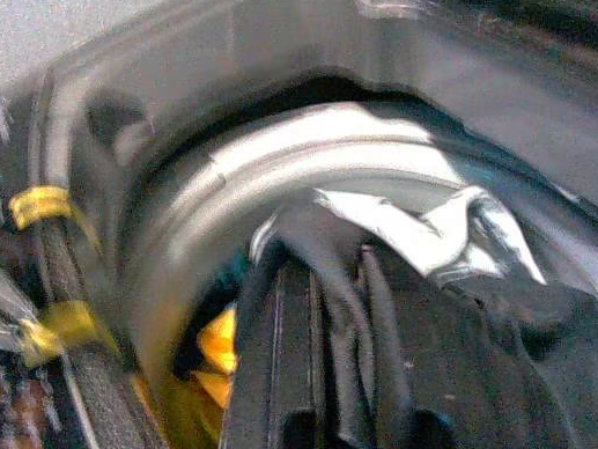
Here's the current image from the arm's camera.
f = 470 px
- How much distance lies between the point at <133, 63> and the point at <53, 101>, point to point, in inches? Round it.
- 3 in
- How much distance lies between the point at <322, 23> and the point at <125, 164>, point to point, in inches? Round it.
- 8 in
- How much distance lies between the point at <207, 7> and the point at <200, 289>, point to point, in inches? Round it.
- 10 in
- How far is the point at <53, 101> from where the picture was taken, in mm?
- 305 mm
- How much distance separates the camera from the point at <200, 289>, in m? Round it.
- 0.44 m
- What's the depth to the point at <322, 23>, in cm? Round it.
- 38 cm
